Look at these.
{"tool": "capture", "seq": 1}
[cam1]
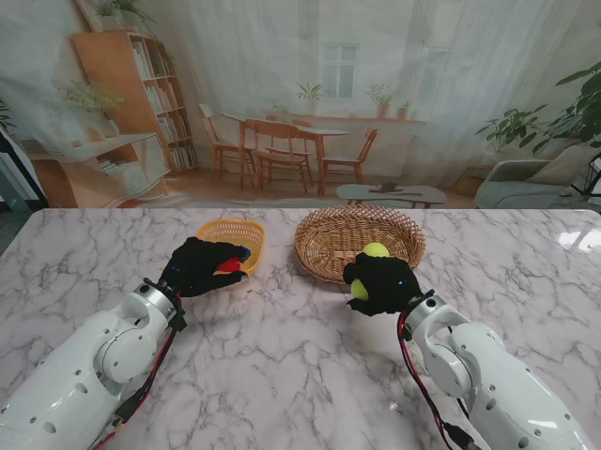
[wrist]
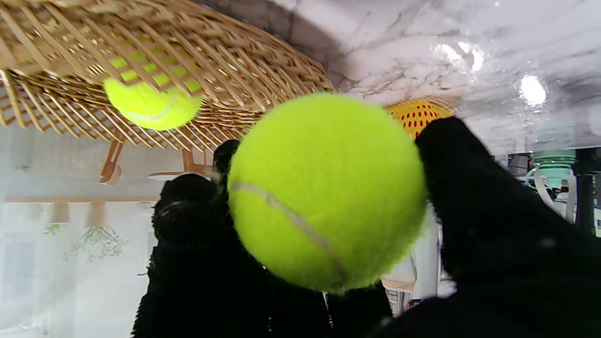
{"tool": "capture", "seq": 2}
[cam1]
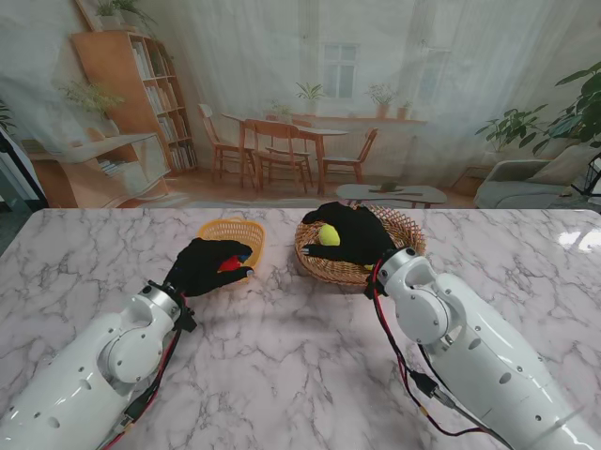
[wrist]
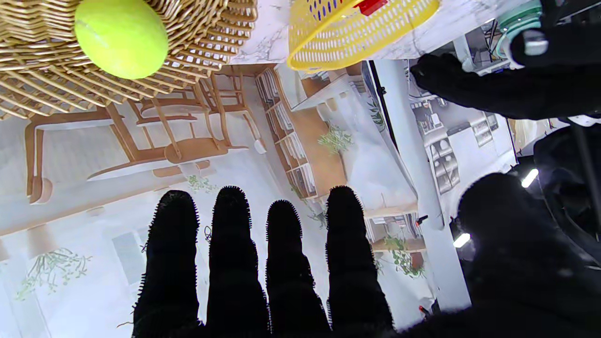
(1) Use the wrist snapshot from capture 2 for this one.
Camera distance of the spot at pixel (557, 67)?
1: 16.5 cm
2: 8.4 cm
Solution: 1
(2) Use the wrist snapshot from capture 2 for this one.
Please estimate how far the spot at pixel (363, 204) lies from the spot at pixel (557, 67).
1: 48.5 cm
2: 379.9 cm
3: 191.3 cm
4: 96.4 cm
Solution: 4
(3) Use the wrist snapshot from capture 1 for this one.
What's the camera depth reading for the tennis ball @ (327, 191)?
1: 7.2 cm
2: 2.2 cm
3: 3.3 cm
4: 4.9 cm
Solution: 1
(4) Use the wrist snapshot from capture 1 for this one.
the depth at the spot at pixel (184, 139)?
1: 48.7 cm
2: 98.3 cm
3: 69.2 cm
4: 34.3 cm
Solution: 4
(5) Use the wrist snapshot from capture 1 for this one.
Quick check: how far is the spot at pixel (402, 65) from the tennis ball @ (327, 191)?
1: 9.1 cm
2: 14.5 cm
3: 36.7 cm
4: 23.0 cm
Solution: 4
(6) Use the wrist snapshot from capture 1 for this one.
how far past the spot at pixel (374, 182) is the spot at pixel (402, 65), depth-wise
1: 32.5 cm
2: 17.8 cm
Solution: 2
